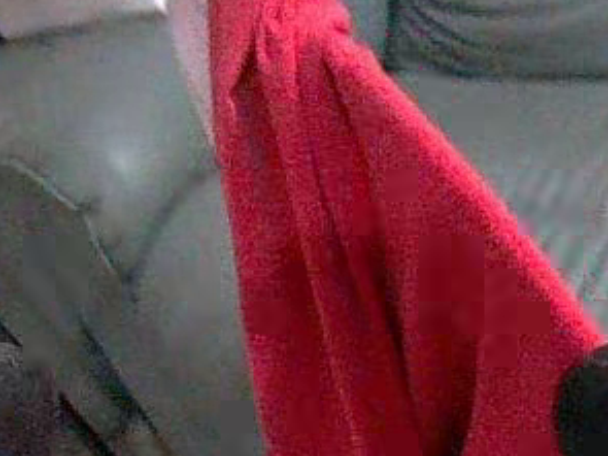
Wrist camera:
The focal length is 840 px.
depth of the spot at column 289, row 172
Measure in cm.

27 centimeters, roughly.

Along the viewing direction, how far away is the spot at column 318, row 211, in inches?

Roughly 10 inches.

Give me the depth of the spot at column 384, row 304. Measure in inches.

Close to 11 inches.

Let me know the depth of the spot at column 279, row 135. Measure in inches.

10 inches.

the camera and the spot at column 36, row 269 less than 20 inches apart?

No

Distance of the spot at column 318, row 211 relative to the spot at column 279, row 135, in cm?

Close to 3 centimeters.

